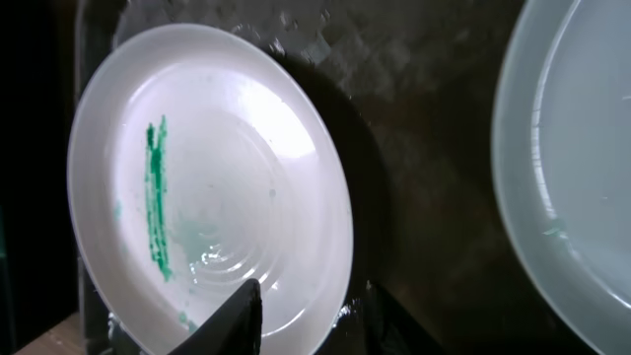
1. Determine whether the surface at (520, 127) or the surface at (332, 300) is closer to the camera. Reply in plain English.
Going with the surface at (520, 127).
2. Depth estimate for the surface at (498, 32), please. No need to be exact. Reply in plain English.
The surface at (498, 32) sits about 113mm away.
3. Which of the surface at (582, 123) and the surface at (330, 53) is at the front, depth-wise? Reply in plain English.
Should be the surface at (582, 123).
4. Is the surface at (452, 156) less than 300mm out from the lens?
Yep.
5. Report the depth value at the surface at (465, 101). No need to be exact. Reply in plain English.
Looks like 120mm.
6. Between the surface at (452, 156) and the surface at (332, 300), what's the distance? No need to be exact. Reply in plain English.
Roughly 77mm in a straight line.
